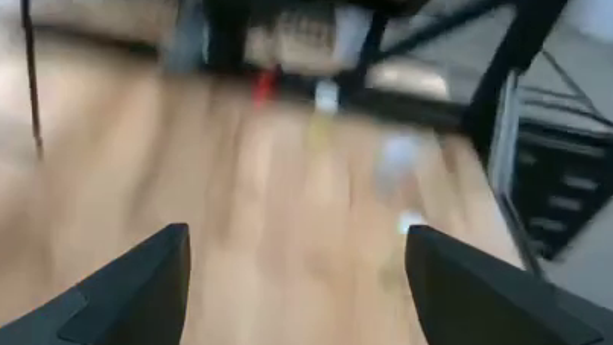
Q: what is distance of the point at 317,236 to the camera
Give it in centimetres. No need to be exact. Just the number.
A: 48
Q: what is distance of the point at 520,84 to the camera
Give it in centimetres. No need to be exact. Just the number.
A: 65
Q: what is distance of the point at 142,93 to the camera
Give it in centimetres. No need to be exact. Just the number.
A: 60
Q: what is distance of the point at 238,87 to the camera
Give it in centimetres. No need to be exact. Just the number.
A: 66
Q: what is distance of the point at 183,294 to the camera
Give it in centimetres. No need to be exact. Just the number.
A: 10
